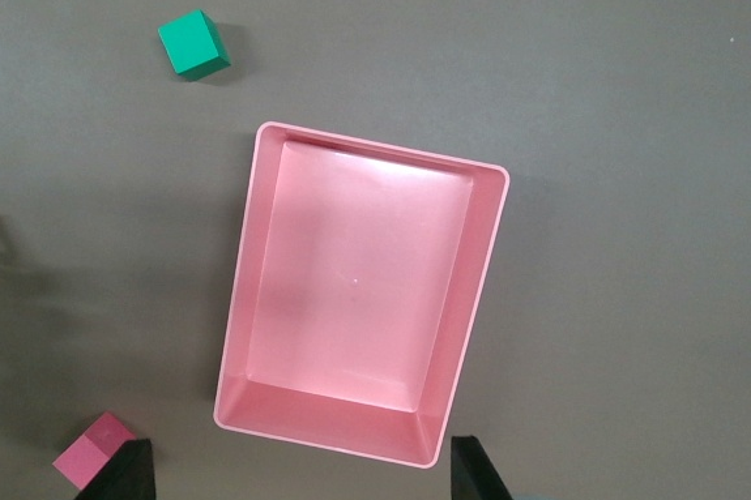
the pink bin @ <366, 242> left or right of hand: right
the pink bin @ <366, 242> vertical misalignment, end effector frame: 31 mm up
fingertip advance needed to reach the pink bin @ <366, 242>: 431 mm
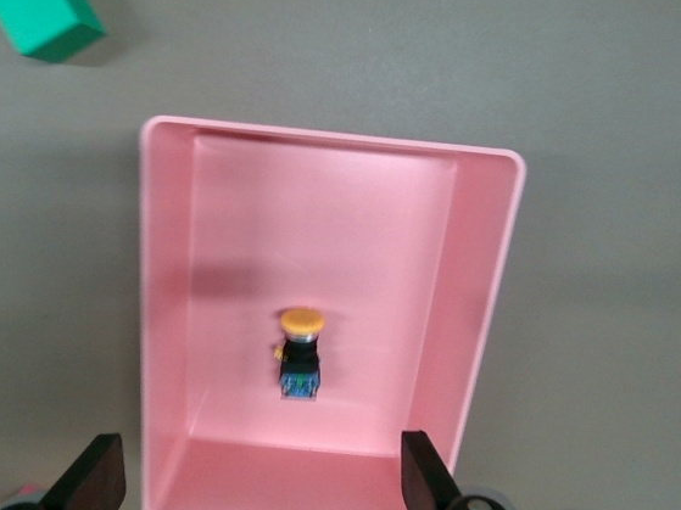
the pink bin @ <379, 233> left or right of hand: right
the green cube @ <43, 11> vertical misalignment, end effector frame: 216 mm up
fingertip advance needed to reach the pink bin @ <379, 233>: 253 mm
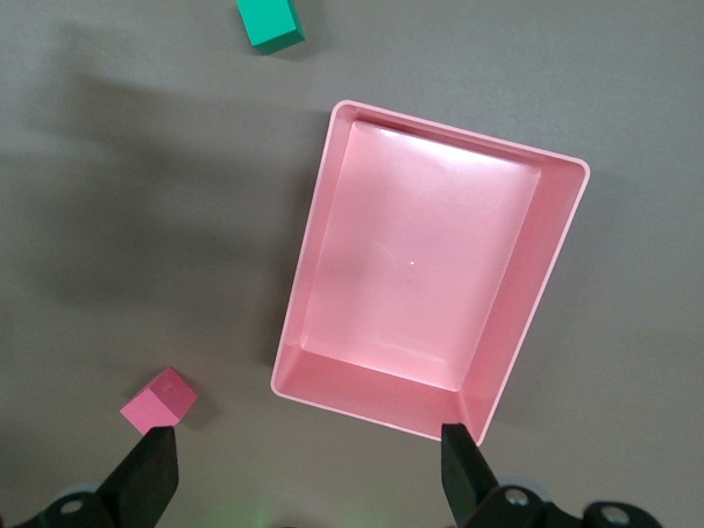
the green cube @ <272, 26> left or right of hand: left
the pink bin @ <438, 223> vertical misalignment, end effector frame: 67 mm up
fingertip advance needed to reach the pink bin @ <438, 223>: 375 mm
